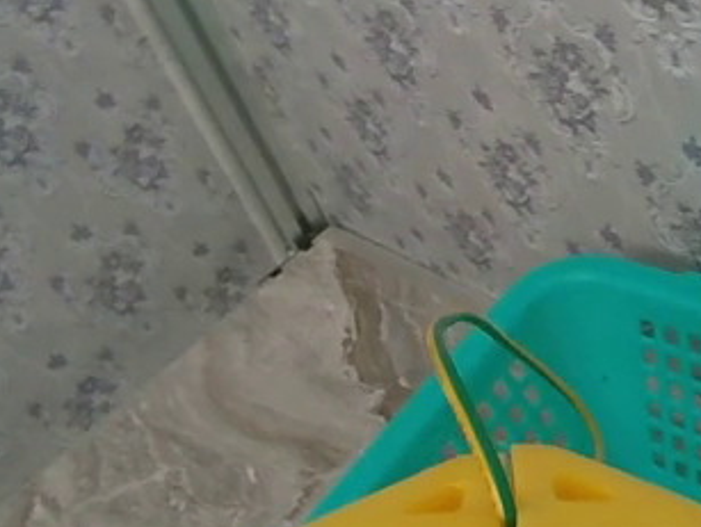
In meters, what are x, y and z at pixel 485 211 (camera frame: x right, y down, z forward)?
(0.072, -0.028, 0.472)

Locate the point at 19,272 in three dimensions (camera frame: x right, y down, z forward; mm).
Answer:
(-200, 3, 590)

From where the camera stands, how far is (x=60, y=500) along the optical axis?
1.770 feet

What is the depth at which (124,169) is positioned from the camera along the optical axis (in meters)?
0.606

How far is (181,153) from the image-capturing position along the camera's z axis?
62.6 cm

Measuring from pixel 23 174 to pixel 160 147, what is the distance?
0.086 meters

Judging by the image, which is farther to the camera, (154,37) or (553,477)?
(154,37)

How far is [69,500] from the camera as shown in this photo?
0.536m

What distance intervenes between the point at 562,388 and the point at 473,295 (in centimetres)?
18.4

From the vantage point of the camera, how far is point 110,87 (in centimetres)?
58.3

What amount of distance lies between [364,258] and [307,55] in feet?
0.475

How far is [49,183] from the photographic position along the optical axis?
1.911 feet

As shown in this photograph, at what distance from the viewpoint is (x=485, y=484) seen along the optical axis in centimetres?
8.4

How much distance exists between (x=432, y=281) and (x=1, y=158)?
0.266 metres

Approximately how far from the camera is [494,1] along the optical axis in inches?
13.68

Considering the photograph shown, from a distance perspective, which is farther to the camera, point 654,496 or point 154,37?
point 154,37

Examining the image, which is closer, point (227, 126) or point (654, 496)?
point (654, 496)
